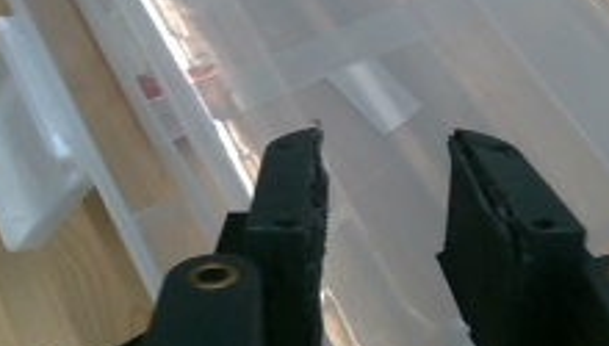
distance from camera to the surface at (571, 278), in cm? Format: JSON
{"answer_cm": 7.4}

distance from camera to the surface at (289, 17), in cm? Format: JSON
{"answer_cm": 33.0}

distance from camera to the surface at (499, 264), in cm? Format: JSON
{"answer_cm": 7.9}

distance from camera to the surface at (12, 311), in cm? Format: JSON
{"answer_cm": 26.1}

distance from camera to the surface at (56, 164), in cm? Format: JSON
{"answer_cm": 19.9}

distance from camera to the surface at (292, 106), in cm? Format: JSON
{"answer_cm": 31.1}

